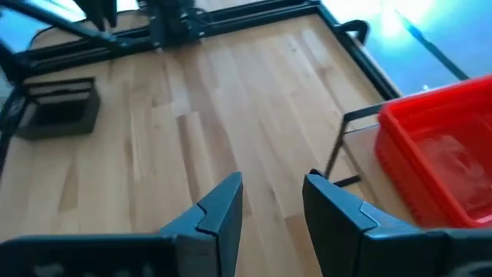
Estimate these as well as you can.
[INFO] the red basket seen at <434, 135> left/right from fingers: right by 19.2 cm
[INFO] the red basket seen at <434, 135> camera distance: 27.2 cm
